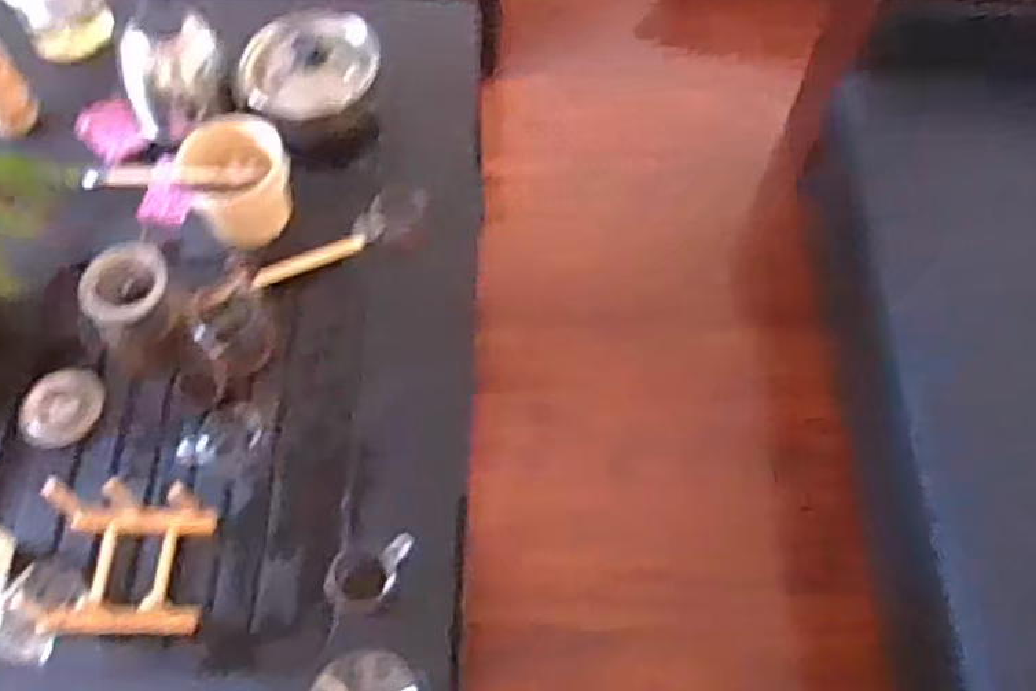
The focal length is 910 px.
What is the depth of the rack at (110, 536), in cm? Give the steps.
Endpoints: (20, 608), (198, 608)
Real size ≈ 17.0 cm
Size in the image = 198 − 20 = 178 px
Distance from the camera = focal length × real size ÷ size in the image = 910 × 17.0 ÷ 178 = 86.9 cm
